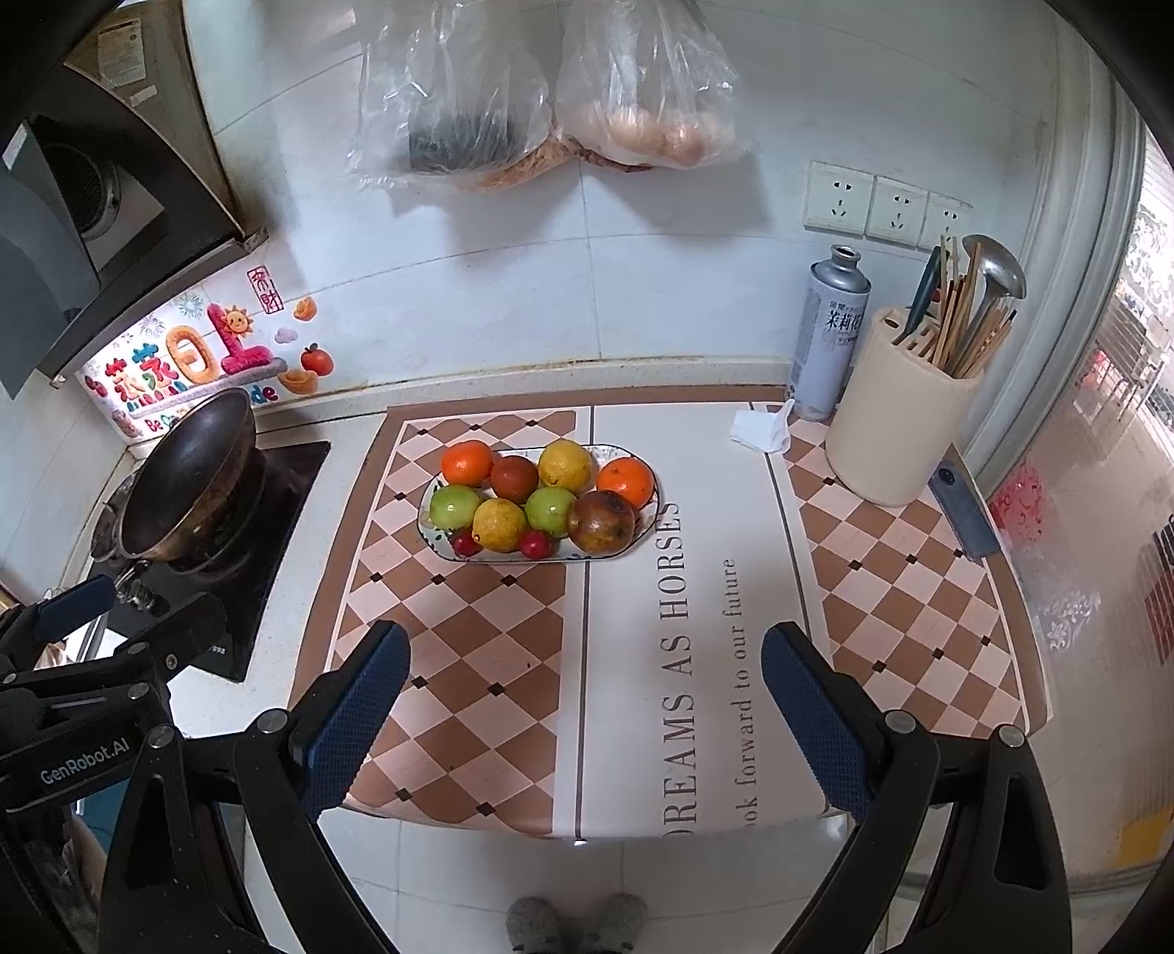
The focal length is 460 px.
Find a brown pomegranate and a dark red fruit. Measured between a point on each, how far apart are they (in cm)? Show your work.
Brown pomegranate: at (602, 522), depth ≈ 42.9 cm
Dark red fruit: at (514, 478), depth ≈ 50.3 cm
Difference in the image plane ≈ 10.5 cm
Depth difference = 50.3 − 42.9 = 7.4 cm
Straight-line distance = √(difference in the image plane² + depth difference²) = √(10.5² + 7.4²) = 12.8 cm
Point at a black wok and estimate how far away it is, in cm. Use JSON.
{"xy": [193, 474], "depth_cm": 55.5}
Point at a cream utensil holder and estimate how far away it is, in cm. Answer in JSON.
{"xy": [899, 419], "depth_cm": 39.6}
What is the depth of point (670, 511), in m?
0.520
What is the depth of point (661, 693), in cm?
39.5
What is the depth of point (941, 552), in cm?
43.5
